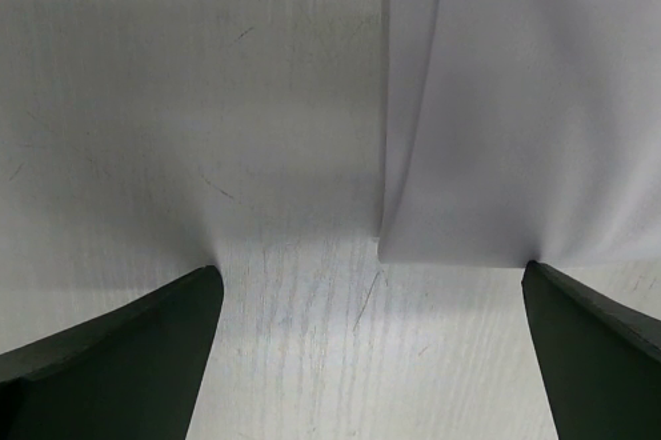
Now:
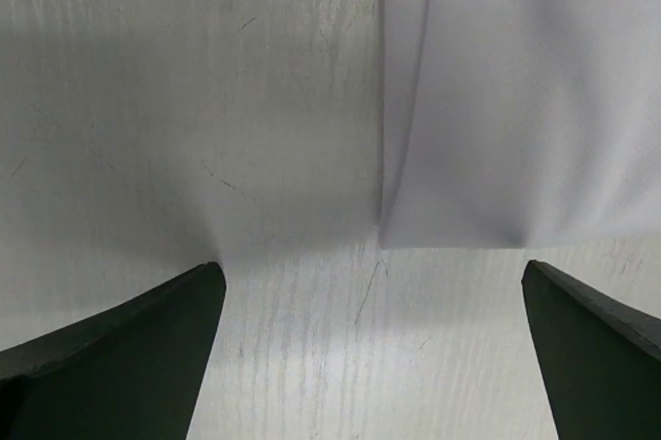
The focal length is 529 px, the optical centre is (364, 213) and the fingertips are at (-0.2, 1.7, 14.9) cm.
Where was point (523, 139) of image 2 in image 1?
[534, 162]
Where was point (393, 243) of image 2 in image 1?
[394, 258]
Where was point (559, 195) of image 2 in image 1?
[570, 218]
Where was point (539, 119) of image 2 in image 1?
[551, 142]
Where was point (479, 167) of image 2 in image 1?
[485, 187]
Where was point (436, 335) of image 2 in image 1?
[436, 342]
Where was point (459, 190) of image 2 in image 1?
[464, 208]
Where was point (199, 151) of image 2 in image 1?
[196, 160]
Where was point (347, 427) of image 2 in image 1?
[344, 423]
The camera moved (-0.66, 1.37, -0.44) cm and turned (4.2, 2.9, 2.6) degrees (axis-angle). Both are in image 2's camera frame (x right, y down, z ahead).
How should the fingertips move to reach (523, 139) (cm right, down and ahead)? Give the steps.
In image 1: (534, 162)
Lens distortion: small
Corrected for the turn = (534, 162) rotated by (-4.2, -2.9, -2.6) degrees = (503, 194)
Shift in y = 194 − 139 = 55 px
Pixels from centre = 194 − 213 = -19 px
Depth = (focal length × move down − pixels from centre × move ahead) ÷ shift = (529 × 1.37 − (-19) × (-0.44)) ÷ 55 = (724.73 − 8.36) ÷ 55 = 716.37 ÷ 55 = 13.0 cm
Right of the camera = (x − centre x) × depth ÷ focal length = (523 − 364) × 13.0 ÷ 529 = 3.9 cm
Down from the camera = (y − centre y) × depth ÷ focal length = (139 − 213) × 13.0 ÷ 529 = -1.8 cm
Offset = (right, down, depth) − fingertips = (3.9, -1.8, 13.0) − (-0.2, 1.7, 14.9) = (4.1, -3.5, -1.9) cm
If I closed now, would that point be between the fingertips? no
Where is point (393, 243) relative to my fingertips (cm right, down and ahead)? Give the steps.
In image 1: (394, 258)
Lens distortion: small
Corrected for the turn = (394, 258) rotated by (-4.2, -2.9, -2.6) degrees = (370, 296)
Shift in y = 296 − 243 = 53 px
Pixels from centre = 296 − 213 = 83 px
Depth = (focal length × move down − pixels from centre × move ahead) ÷ shift = (529 × 1.37 − 83 × (-0.44)) ÷ 53 = (724.73 − (-36.52)) ÷ 53 = 761.25 ÷ 53 = 14.4 cm
Right of the camera = (x − centre x) × depth ÷ focal length = (393 − 364) × 14.4 ÷ 529 = 0.8 cm
Down from the camera = (y − centre y) × depth ÷ focal length = (243 − 213) × 14.4 ÷ 529 = 0.8 cm
Offset = (right, down, depth) − fingertips = (0.8, 0.8, 14.4) − (-0.2, 1.7, 14.9) = (1.0, -0.9, -0.5) cm
If I closed now, would that point be between the fingertips? yes
